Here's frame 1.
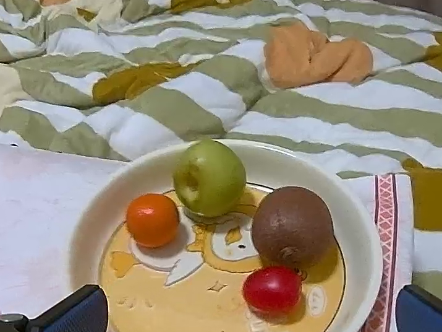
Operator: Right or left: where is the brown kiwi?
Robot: right
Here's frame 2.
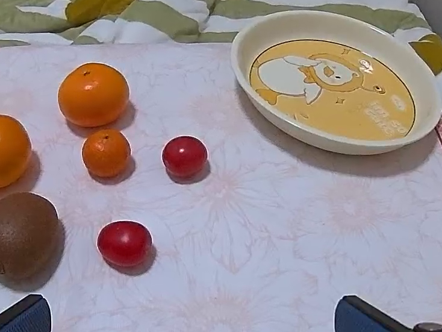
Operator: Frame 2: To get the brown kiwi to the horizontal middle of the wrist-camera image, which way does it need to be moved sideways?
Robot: right
